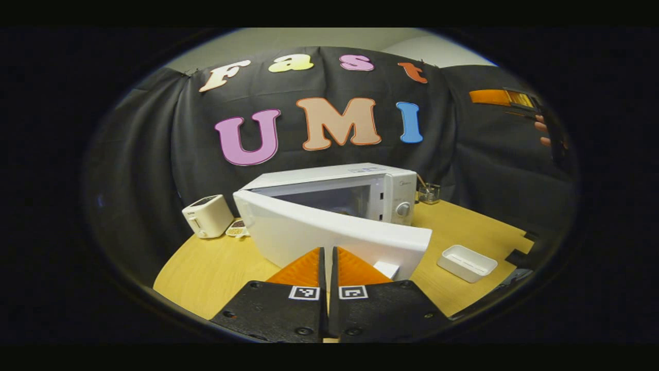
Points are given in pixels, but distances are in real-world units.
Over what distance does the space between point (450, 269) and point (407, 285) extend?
0.303m

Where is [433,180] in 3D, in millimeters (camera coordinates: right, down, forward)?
(604, -52, 812)

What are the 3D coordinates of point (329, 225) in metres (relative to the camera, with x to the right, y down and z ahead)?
(0.001, 0.041, 0.157)

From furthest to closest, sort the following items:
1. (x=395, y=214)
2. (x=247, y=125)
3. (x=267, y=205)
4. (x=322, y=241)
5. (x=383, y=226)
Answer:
(x=247, y=125) > (x=395, y=214) > (x=267, y=205) > (x=322, y=241) > (x=383, y=226)

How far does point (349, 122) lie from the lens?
0.655 meters

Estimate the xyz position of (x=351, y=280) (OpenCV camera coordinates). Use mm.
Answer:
(15, 67, 91)

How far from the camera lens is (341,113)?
25.36 inches

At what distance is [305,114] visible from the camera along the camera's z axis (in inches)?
24.14

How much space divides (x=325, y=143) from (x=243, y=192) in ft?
1.519

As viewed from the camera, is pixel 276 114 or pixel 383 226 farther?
pixel 276 114

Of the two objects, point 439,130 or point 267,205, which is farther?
point 439,130

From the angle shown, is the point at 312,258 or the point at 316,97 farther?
the point at 316,97

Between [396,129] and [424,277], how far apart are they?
708 mm

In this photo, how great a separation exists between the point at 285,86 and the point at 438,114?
2.651 ft

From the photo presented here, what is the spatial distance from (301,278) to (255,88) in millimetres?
783

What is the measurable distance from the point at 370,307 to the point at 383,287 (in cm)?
1.9

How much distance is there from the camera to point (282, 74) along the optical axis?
21.32 inches

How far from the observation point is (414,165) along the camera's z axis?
2.512ft

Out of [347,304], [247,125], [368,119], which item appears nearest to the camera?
[347,304]

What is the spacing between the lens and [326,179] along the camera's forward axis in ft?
1.139

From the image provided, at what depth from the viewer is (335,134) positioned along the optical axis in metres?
0.659

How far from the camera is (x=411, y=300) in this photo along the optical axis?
56 mm

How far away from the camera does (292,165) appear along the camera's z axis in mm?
667
